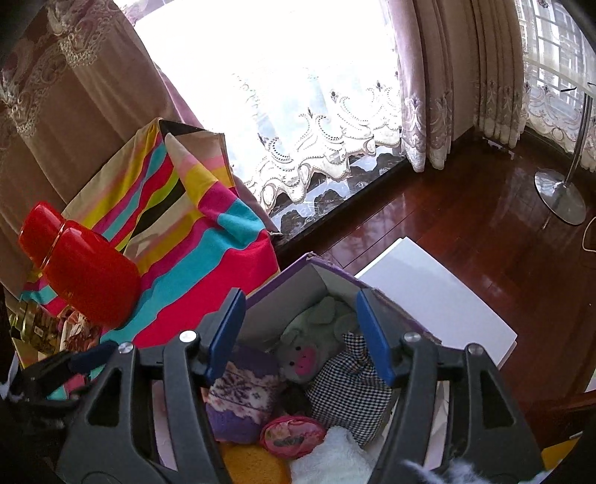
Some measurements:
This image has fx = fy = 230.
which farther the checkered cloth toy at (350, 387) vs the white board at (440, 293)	The white board.
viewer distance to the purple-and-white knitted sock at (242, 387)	0.21 meters.
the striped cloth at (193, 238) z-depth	0.32 meters.
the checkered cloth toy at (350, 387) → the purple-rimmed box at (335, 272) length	0.13 meters.
